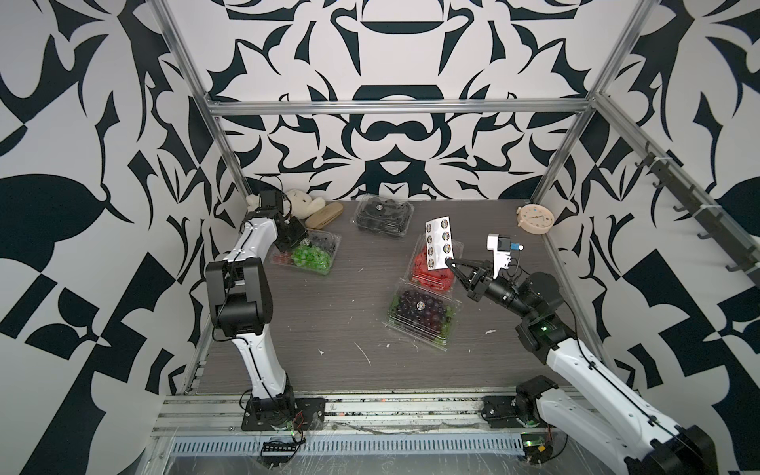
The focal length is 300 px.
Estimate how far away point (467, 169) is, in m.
1.172
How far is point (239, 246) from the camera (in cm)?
59.0
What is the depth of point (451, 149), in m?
1.094
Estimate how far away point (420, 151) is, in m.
1.098
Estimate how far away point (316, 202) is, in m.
1.140
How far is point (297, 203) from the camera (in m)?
1.109
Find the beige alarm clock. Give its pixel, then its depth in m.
(532, 219), 1.139 m
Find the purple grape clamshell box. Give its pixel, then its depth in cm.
(429, 317), 84.2 cm
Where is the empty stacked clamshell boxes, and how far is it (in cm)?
(375, 211), 109.0 cm
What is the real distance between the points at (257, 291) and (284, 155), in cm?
70.7
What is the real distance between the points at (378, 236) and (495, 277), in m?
0.552
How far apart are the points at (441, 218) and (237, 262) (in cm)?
44.3
